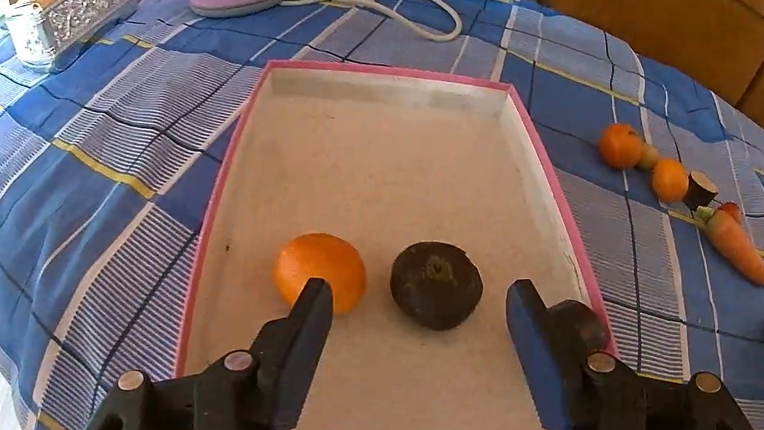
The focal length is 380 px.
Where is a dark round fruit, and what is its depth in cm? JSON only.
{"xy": [436, 286], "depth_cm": 16.7}
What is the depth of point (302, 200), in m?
0.21
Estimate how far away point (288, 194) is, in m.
0.21
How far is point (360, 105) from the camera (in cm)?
27.7
